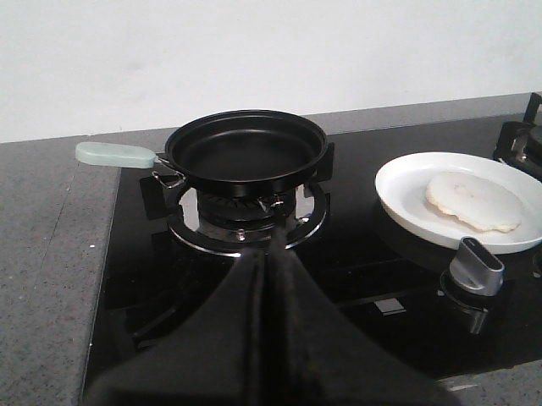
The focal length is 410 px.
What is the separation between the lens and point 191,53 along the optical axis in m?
0.638

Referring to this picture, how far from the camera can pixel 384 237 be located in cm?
42.8

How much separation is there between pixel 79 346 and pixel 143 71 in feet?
1.425

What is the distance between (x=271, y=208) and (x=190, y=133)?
13.9 centimetres

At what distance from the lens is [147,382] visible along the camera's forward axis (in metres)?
0.056

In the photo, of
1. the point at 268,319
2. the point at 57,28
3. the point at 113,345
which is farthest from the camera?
the point at 57,28

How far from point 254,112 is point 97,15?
0.278 metres

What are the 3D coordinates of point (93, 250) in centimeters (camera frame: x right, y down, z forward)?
(-17.9, 6.7, 42.0)

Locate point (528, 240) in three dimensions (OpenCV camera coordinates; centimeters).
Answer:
(24.2, 5.3, 39.5)

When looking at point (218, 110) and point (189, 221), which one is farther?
point (218, 110)

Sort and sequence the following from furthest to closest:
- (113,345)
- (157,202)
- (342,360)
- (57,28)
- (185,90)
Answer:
(185,90) > (57,28) > (157,202) > (113,345) > (342,360)

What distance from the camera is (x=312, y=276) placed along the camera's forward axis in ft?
1.248

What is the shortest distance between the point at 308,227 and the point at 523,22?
0.614 metres

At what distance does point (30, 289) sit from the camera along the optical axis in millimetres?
374

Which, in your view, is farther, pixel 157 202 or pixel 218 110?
pixel 218 110

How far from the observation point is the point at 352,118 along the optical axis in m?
0.720

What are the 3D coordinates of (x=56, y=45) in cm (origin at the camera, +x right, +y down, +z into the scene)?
(-30.3, -19.5, 58.8)

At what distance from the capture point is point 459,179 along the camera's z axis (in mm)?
475

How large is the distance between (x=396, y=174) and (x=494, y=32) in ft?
1.376

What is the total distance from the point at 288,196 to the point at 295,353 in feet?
1.120

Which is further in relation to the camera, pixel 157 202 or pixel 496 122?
pixel 496 122

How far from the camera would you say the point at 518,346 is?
1.030ft

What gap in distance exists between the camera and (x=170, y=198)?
44.1cm
